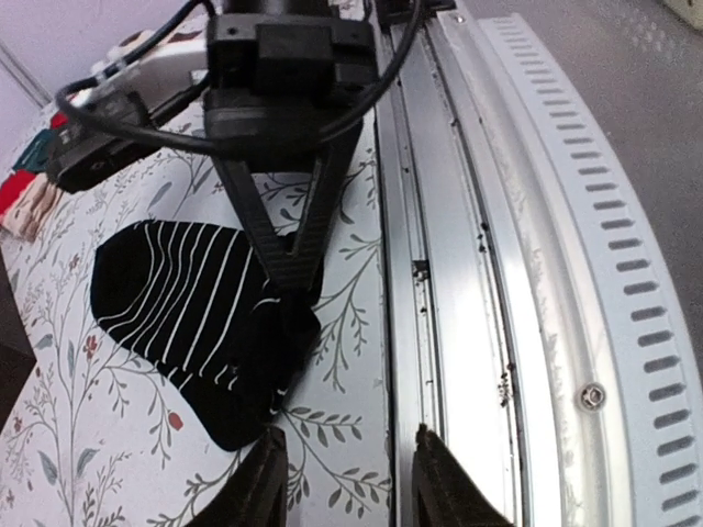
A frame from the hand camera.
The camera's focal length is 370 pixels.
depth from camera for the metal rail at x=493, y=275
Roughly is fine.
6 inches

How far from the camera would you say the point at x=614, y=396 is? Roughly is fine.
4 inches

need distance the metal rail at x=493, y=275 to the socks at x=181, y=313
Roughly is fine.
6 inches

